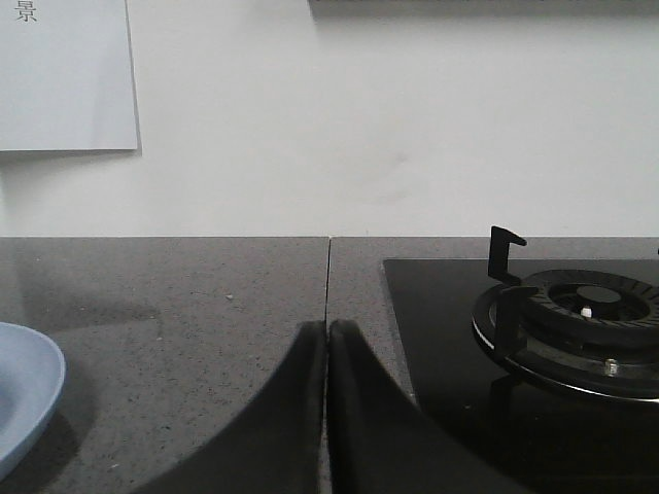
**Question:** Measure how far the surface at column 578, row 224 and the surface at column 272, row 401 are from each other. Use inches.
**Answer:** 24.8 inches

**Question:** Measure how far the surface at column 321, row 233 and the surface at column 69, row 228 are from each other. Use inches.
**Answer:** 12.7 inches

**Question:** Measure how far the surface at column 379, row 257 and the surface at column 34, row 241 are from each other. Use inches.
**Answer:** 16.8 inches

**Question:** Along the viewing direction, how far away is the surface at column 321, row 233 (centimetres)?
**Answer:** 64.5 centimetres

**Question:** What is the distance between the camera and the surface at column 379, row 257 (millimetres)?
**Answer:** 568 millimetres

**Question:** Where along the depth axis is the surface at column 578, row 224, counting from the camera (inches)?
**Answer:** 24.7 inches

